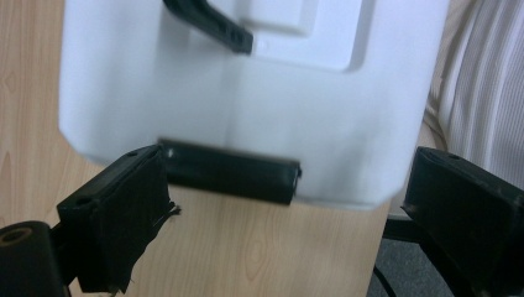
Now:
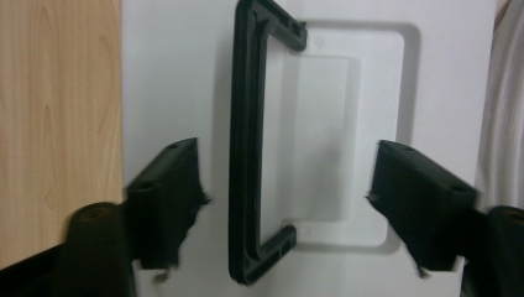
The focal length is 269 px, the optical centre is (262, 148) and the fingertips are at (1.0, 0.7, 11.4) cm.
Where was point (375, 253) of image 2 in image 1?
[338, 72]
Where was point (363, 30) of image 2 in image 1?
out of view
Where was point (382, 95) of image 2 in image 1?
out of view
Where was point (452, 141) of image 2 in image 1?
out of view
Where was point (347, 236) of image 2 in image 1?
[309, 57]
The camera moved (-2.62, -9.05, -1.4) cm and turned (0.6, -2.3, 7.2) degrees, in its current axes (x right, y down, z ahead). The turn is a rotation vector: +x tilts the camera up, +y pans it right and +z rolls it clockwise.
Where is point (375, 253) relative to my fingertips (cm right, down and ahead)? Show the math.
In image 1: (338, 72)
Lens distortion: small
With the camera's turn undone = (338, 72) rotated by (-0.6, 2.3, -7.2) degrees = (339, 65)
Disparity in y = 65 - 253 = -188 px
Pixels from centre = 65 - 148 = -83 px
Depth = (focal length × move down - pixels from centre × move ahead) / disparity = (269 × (-9.05) - (-83) × (-1.4)) / (-188) = (-2434.45 - 116.2) / (-188) = -2550.65 / (-188) = 13.6 cm
Right of the camera = (x - centre x) × depth / focal length = (375 - 262) × 13.6 / 269 = 5.7 cm
Down from the camera = (y - centre y) × depth / focal length = (253 - 148) × 13.6 / 269 = 5.3 cm
Offset = (right, down, depth) - fingertips = (5.7, 5.3, 13.6) - (1.0, 0.7, 11.4) = (4.7, 4.6, 2.2) cm
Would closing now pinch that exact spot? no
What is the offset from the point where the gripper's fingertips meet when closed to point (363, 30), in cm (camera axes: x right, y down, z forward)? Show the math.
In image 1: out of view, so can't triangulate
Depth ≈ 13.2 cm
Right of the camera = (x - centre x) × depth / focal length = (363 - 262) × 13.2 / 269 = 5.0 cm
Down from the camera = (y - centre y) × depth / focal length = (30 - 148) × 13.2 / 269 = -5.8 cm
Offset = (right, down, depth) - fingertips = (5.0, -5.8, 13.2) - (1.0, 0.7, 11.4) = (4.0, -6.5, 1.8) cm
Would closing now pinch that exact spot? no
